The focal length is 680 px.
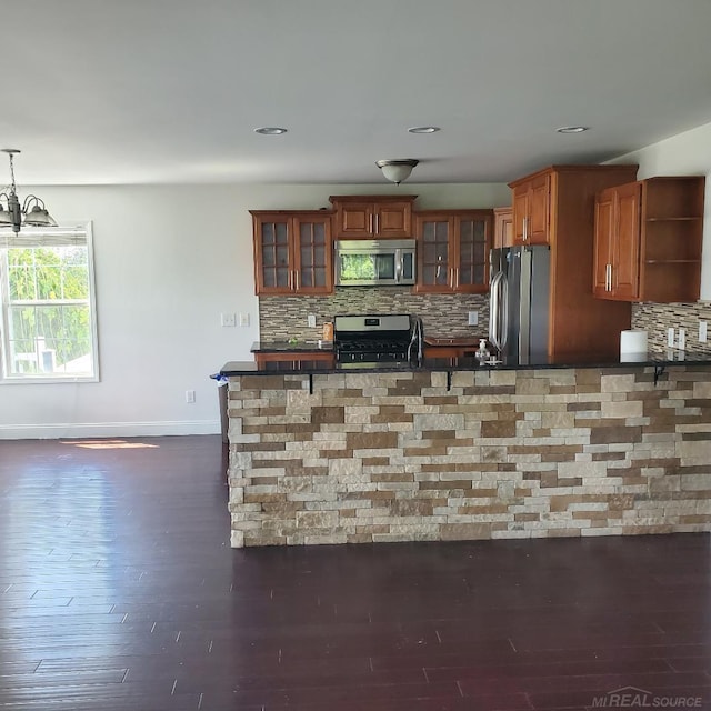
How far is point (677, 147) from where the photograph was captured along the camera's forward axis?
4.28 meters

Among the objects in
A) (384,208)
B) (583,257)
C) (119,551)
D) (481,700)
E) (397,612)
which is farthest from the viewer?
(384,208)

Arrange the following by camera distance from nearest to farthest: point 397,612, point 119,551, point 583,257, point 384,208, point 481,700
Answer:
1. point 481,700
2. point 397,612
3. point 119,551
4. point 583,257
5. point 384,208

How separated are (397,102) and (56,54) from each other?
5.01 feet

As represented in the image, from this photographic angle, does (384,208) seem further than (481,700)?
Yes

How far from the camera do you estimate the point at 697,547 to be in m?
3.71

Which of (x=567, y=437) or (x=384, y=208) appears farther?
(x=384, y=208)

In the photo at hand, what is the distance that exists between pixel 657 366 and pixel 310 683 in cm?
252

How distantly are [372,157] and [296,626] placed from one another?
3.28 m

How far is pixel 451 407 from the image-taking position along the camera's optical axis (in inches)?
151

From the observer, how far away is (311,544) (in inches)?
150

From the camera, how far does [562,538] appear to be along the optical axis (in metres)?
3.88

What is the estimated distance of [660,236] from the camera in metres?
4.14

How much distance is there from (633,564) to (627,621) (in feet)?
2.13

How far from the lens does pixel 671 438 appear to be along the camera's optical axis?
3.90 meters

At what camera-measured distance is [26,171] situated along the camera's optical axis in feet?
17.6

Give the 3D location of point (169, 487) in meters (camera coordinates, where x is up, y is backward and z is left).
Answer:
(-0.95, -4.89, 1.34)

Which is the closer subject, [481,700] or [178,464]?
[481,700]

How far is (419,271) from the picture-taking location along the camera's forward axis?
20.9ft

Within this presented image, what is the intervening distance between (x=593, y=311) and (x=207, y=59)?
344cm

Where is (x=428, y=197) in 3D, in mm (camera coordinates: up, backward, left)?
(1528, -6539, -702)

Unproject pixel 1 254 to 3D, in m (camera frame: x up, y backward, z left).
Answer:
(0.94, -6.33, 3.31)

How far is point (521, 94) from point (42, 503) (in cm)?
389
